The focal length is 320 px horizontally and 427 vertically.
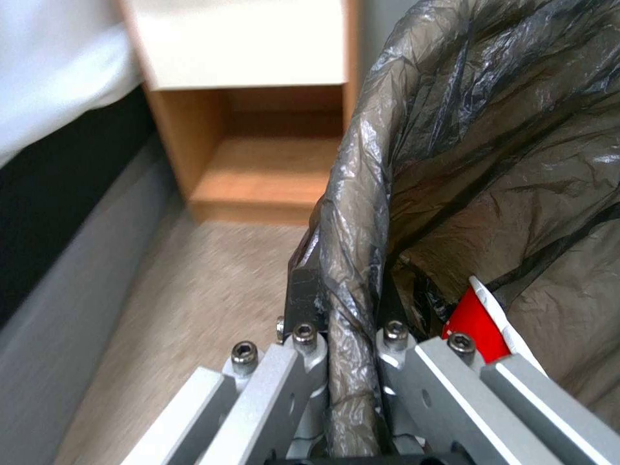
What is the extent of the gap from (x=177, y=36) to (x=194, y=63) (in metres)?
0.040

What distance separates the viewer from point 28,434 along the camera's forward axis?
0.468m

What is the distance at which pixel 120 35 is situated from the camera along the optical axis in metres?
0.558

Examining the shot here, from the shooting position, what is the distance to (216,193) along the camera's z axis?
73.9 cm

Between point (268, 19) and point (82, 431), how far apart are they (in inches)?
23.56

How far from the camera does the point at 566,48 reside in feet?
0.510

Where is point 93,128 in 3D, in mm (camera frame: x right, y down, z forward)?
(-365, -138, 529)

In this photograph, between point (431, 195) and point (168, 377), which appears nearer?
point (431, 195)

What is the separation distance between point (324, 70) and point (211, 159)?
39.9cm

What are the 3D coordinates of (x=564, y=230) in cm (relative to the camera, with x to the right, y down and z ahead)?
(17.1, -0.4, 21.0)

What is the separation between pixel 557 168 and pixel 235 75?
492 millimetres

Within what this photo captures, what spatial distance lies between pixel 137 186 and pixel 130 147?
3.50 inches

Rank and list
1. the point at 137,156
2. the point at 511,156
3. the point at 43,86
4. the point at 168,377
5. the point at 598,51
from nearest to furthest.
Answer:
1. the point at 598,51
2. the point at 511,156
3. the point at 43,86
4. the point at 168,377
5. the point at 137,156

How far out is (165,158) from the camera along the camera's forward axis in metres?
0.792

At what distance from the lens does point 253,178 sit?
0.753 metres

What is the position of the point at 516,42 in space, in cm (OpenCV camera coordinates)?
(9.3, -6.6, 14.1)

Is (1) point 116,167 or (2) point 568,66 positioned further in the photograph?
(1) point 116,167

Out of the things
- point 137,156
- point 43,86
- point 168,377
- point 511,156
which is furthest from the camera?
point 137,156

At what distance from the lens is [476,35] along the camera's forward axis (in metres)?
0.134

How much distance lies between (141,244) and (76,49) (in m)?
0.318

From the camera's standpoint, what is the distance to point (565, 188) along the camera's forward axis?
20.1 centimetres

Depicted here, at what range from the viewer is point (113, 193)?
0.615 metres

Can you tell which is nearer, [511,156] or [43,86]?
[511,156]
